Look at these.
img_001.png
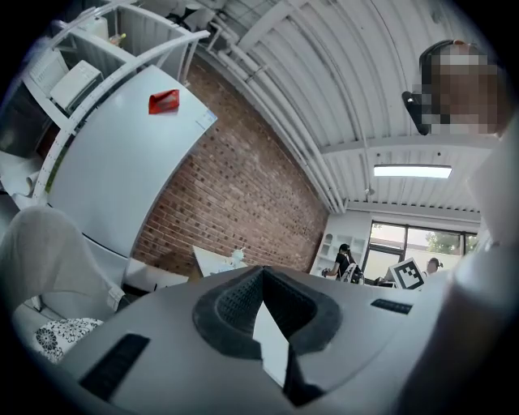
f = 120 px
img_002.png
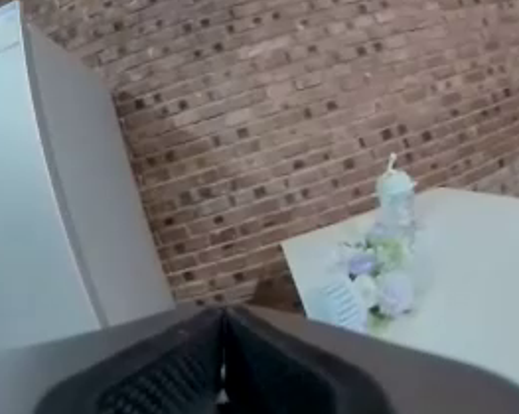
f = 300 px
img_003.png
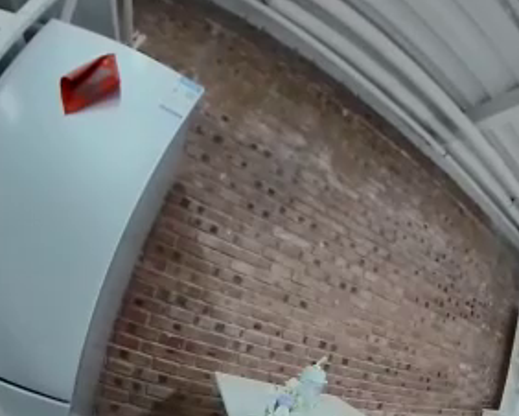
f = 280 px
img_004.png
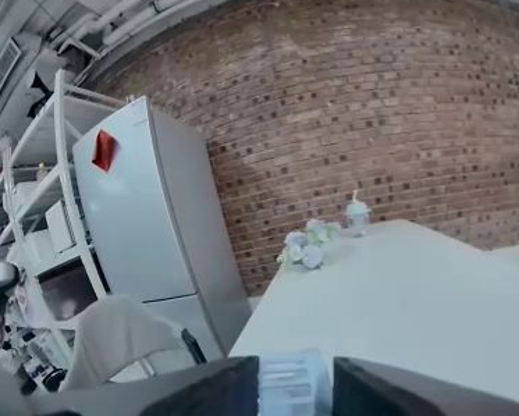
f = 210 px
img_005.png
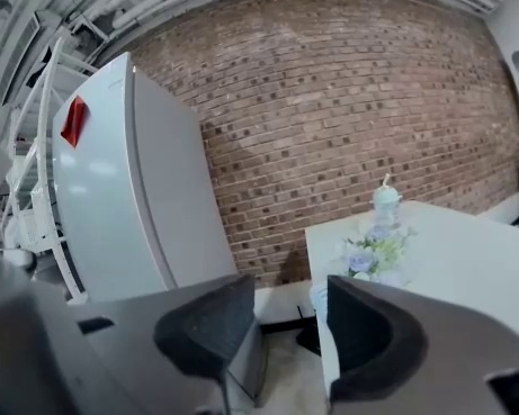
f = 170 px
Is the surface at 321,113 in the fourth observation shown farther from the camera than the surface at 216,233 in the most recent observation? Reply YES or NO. YES
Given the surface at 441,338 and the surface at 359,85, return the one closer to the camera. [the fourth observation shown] surface at 441,338
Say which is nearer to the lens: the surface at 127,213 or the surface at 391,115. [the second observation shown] surface at 127,213
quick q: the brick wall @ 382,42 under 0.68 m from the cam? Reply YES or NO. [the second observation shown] NO
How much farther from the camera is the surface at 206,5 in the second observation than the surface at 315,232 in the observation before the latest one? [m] 0.40
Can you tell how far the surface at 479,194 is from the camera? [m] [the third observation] 1.89
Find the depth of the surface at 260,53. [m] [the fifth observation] 0.83
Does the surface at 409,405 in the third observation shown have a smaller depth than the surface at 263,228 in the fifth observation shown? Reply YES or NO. NO
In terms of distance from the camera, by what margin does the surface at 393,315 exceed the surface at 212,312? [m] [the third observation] 0.26
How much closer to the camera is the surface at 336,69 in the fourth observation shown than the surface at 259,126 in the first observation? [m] 0.31
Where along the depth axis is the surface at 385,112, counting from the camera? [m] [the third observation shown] 1.87
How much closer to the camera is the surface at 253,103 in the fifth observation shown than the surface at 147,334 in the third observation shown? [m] 0.25
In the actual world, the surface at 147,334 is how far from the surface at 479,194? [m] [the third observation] 2.52
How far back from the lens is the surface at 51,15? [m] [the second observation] 0.95
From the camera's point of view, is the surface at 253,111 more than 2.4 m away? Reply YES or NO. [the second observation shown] NO
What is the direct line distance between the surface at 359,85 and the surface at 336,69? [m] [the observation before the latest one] 0.17
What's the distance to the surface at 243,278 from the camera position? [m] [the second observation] 1.19
